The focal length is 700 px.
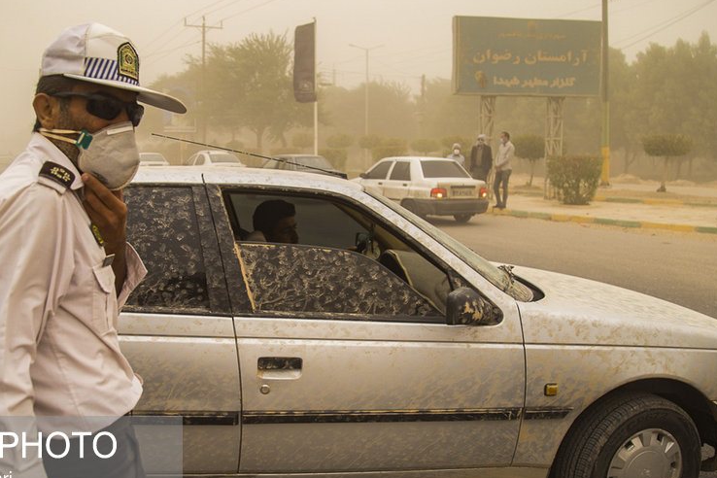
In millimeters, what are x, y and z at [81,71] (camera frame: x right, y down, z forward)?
(-592, -357, 1483)

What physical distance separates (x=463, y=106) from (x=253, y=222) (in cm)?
6967

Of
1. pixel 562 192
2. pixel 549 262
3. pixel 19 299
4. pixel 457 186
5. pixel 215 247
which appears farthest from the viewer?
pixel 562 192

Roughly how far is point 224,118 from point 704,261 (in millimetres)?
48133

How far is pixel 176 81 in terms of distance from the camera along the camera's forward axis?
245 feet

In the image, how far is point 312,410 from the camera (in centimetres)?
262

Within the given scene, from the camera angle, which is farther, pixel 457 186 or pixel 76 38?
pixel 457 186

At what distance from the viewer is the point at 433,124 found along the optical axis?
77773 millimetres

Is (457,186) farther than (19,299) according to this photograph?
Yes

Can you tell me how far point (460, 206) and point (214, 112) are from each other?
42.2 m

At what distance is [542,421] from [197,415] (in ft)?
4.49

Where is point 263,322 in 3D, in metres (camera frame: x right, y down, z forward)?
(-0.36, 0.32, 2.62)

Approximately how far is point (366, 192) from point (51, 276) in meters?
1.83

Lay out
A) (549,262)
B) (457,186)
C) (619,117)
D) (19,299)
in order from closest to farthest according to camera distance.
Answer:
1. (19,299)
2. (549,262)
3. (457,186)
4. (619,117)

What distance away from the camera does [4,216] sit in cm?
132

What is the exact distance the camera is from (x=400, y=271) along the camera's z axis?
3303 millimetres

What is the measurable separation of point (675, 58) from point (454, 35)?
94.0 ft

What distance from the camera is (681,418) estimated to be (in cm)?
293

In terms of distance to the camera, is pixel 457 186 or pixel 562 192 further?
pixel 562 192

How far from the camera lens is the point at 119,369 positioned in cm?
152

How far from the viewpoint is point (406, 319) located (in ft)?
9.11

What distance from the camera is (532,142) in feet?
103

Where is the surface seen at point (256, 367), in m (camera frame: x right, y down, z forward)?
(-0.38, 0.48, 2.57)
